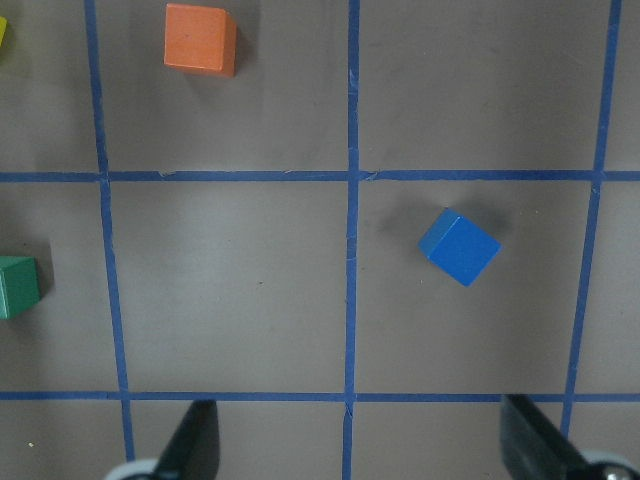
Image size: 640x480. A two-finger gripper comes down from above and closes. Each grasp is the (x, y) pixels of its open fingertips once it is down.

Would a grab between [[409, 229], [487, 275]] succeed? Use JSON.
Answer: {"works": true}

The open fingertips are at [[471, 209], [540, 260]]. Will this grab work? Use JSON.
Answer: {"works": false, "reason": "slips"}

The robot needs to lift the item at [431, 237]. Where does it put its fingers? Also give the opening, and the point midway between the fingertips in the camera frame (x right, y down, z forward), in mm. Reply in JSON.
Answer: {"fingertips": [[419, 221], [491, 265]], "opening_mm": 84, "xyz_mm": [129, 4, 449]}

